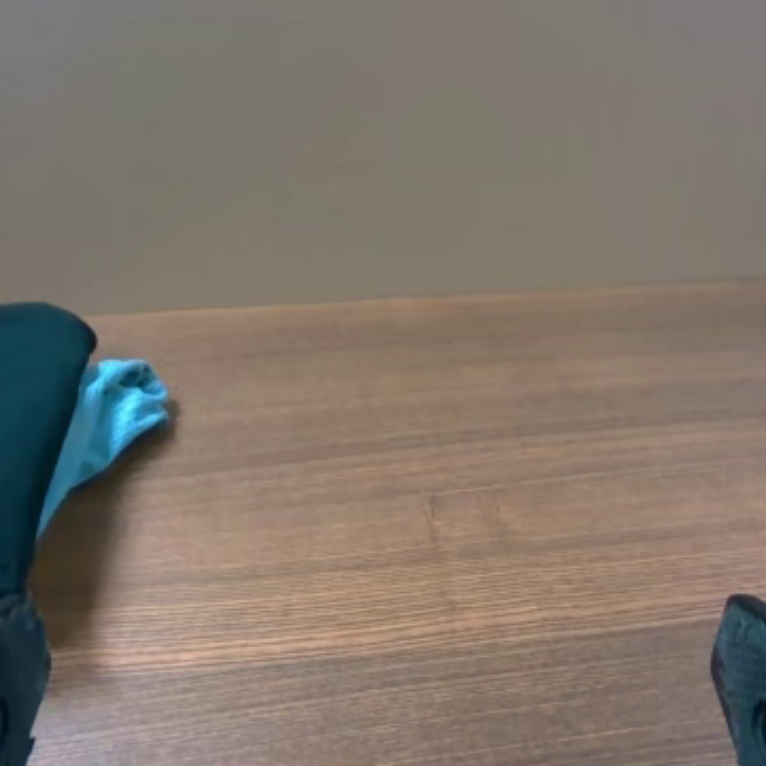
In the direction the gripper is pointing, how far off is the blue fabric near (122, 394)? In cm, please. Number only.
30.1
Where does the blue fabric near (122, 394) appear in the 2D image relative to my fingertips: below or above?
above
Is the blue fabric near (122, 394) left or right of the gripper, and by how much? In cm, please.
left 16.0
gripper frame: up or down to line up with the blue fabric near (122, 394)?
down
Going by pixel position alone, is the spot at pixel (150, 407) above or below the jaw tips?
above
